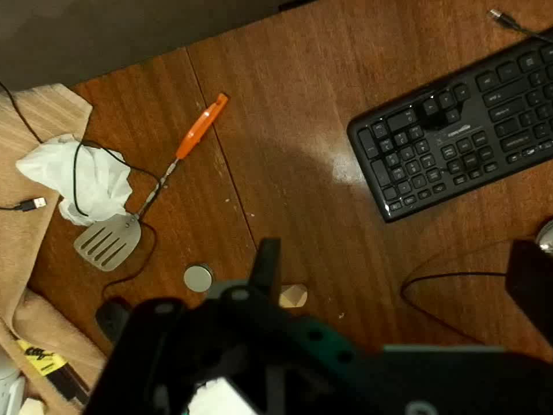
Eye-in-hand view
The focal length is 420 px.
<question>What's the camera's distance to the keyboard near column 459, row 138? A rough figure will do. Answer in a sentence.</question>
<answer>The keyboard near column 459, row 138 appears at a camera distance of 19 inches.</answer>
<question>Say which is nearer to the lens: the spot at column 407, row 33 or the spot at column 134, row 23. Answer in a sentence.</question>
<answer>Of the spot at column 407, row 33 and the spot at column 134, row 23, the one in front from the camera's view is the spot at column 407, row 33.</answer>
<question>Can you tell me whether the spot at column 59, row 355 or the spot at column 499, row 223 is closer to the camera? Answer in a sentence.</question>
<answer>Looking at the spot at column 59, row 355 and the spot at column 499, row 223, what sits nearer the lens is the spot at column 499, row 223.</answer>
<question>Tell me the distance between the camera and the spot at column 326, row 112. A rough figure will do. Answer in a sentence.</question>
<answer>The camera sees the spot at column 326, row 112 at a depth of 21 inches.</answer>
<question>Is the spot at column 355, row 126 less than 9 inches away from where the picture was taken? (Y/N)</question>
<answer>N</answer>
<question>Estimate the camera's range to the spot at column 463, row 98. A rough figure will do. Answer in a sentence.</question>
<answer>The camera is separated from the spot at column 463, row 98 by 19 inches.</answer>
